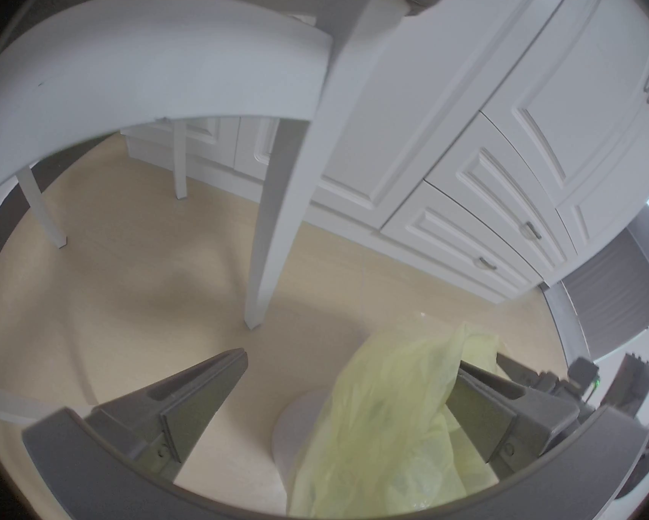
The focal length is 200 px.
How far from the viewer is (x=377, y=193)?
0.43 m

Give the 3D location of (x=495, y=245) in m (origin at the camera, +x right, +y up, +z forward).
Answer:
(0.522, 0.044, 0.472)

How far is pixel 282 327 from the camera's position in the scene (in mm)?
364

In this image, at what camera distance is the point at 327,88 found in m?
0.07

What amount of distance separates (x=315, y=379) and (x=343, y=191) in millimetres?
403

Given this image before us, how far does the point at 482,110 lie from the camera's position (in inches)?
9.35

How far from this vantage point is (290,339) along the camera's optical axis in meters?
0.36

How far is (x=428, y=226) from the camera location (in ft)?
1.57

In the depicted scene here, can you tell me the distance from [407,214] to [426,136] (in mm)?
196

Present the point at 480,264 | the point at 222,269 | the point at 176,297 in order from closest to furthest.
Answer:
the point at 176,297 → the point at 222,269 → the point at 480,264

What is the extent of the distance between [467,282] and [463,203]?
397 mm

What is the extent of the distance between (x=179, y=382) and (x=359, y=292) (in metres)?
0.46

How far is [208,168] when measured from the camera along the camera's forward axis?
1.437 ft

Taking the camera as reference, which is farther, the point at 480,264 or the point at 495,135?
the point at 480,264

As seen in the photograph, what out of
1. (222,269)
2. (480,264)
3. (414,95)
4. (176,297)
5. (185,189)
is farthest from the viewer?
(480,264)

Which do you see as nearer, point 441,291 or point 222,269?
point 222,269

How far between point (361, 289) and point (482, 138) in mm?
439

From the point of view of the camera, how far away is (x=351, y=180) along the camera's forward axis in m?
0.42

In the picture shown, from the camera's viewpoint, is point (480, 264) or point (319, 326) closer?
point (319, 326)

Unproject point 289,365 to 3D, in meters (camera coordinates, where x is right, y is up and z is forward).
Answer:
(-0.065, -0.190, 0.328)

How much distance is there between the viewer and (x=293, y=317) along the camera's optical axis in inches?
15.17

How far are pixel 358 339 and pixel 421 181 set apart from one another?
0.38 meters

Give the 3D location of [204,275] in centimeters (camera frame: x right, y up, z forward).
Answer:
(-23.9, -3.0, 35.6)
